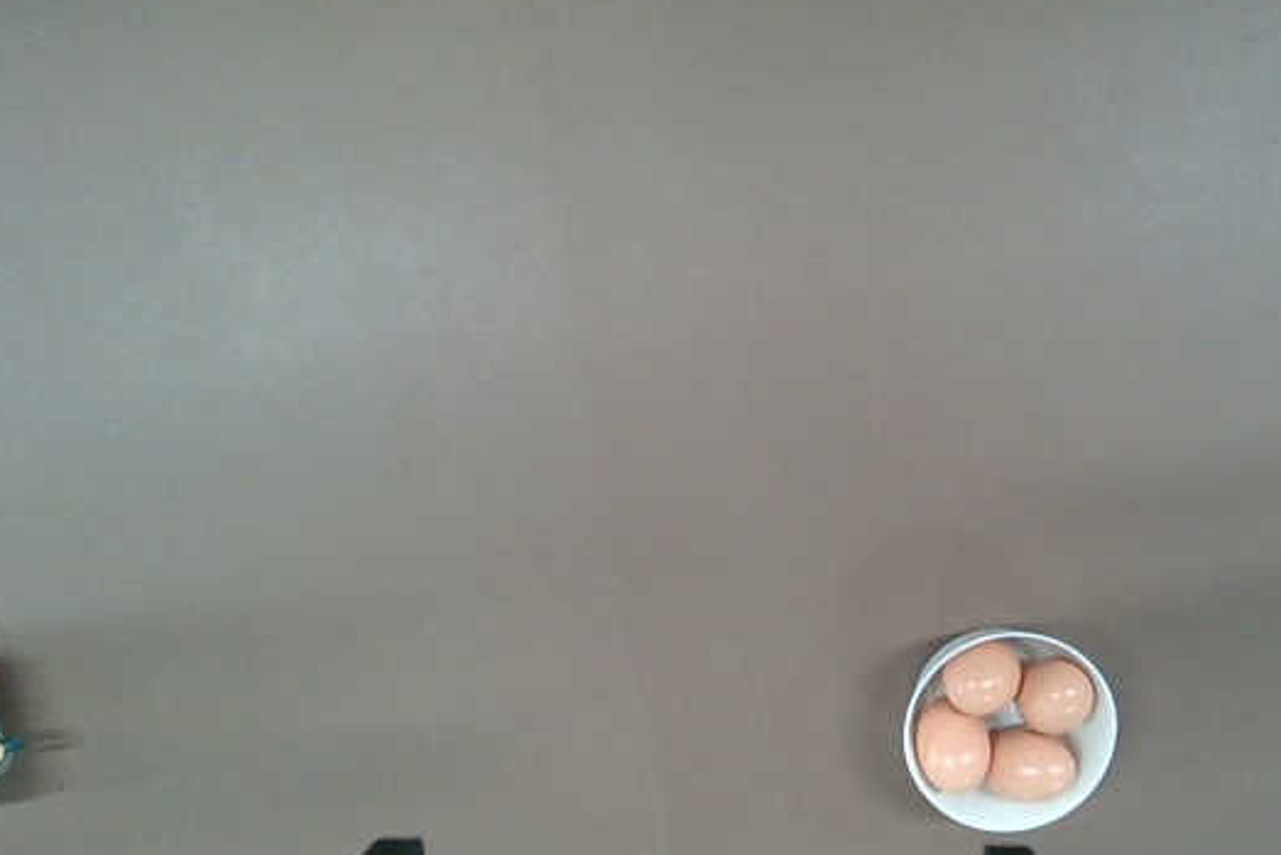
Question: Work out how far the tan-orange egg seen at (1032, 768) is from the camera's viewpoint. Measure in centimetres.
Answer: ~50.1 cm

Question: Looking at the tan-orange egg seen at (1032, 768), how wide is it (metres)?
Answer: ~0.046 m

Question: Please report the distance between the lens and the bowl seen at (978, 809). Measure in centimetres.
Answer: ~53.0 cm

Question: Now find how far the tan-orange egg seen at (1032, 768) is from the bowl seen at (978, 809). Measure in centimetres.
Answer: ~4.8 cm

